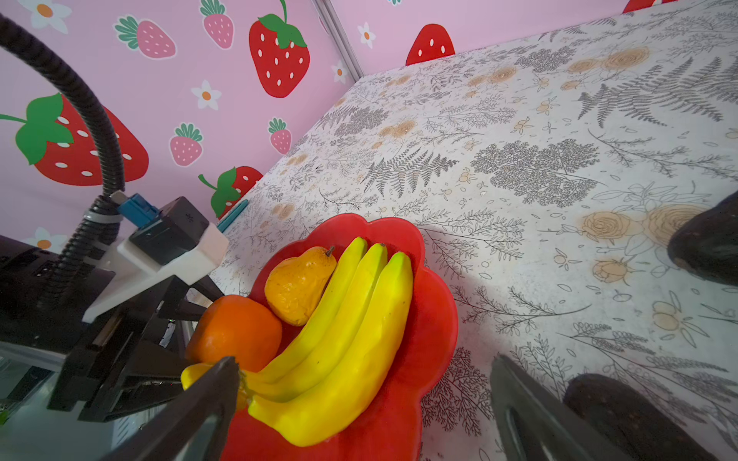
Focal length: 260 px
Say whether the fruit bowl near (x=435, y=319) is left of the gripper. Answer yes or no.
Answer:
no
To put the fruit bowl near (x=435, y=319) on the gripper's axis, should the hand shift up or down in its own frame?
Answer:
down
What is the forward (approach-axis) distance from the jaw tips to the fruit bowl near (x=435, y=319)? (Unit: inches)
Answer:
3.0 inches
